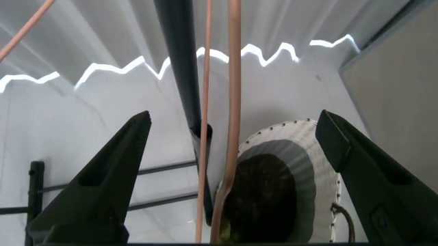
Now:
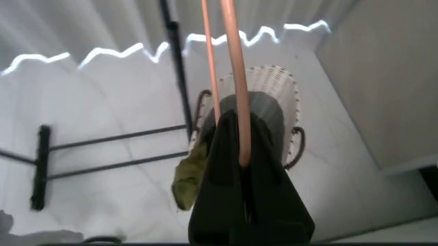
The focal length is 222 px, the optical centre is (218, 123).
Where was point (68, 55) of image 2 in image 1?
[59, 74]
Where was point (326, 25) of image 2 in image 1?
[351, 40]
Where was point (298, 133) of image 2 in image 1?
[340, 214]
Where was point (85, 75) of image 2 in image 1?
[81, 98]
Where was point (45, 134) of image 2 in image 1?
[38, 173]
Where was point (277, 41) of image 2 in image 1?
[297, 60]
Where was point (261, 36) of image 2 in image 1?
[280, 53]
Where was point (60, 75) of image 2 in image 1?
[53, 98]
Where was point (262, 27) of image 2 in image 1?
[282, 44]
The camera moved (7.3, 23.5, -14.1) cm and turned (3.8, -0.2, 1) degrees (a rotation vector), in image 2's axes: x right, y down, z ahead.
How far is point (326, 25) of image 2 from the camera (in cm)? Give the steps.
Same point in image 1: (351, 40)
Lens distortion: small
With the camera's turn undone = (351, 40) rotated by (-3.8, 0.2, -1) degrees = (348, 54)
Shift in y = 54 - 25 = 29 px
Pixels from centre = 54 - 123 = -69 px
Depth = (focal length * move down - pixels from centre * move ahead) / shift = (222 * 23.5 - (-69) * (-14.1)) / 29 = (5217 - 972.9) / 29 = 4244.1 / 29 = 146.3 cm
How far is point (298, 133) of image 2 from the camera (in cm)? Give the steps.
Same point in image 1: (340, 214)
Lens distortion: small
With the camera's turn undone = (340, 214) rotated by (-3.8, 0.2, -1) degrees = (346, 230)
Shift in y = 230 - 133 = 97 px
Pixels from centre = 230 - 123 = 107 px
Depth = (focal length * move down - pixels from centre * move ahead) / shift = (222 * 23.5 - 107 * (-14.1)) / 97 = (5217 - (-1508.7)) / 97 = 6725.7 / 97 = 69.3 cm
